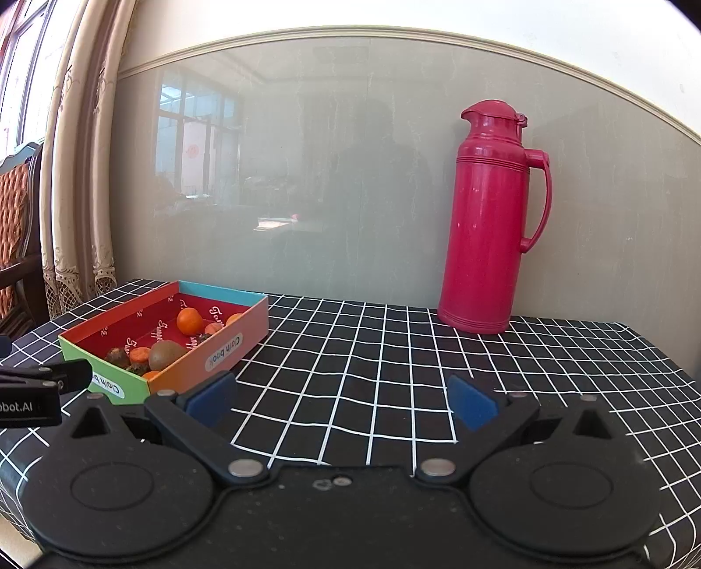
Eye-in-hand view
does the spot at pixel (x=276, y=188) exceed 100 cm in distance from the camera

No

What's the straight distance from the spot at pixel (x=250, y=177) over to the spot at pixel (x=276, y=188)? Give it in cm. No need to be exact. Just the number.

6

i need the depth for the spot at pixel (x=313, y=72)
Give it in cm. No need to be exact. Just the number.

52

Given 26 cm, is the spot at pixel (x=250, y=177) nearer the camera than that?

No

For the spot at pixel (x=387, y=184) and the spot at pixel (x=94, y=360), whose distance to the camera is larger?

spot at pixel (x=387, y=184)

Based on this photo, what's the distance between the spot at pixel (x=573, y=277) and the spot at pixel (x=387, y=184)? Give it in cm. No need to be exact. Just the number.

43

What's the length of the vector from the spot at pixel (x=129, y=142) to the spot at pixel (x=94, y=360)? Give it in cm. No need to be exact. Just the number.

65

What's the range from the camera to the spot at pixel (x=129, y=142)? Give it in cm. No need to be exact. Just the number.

61

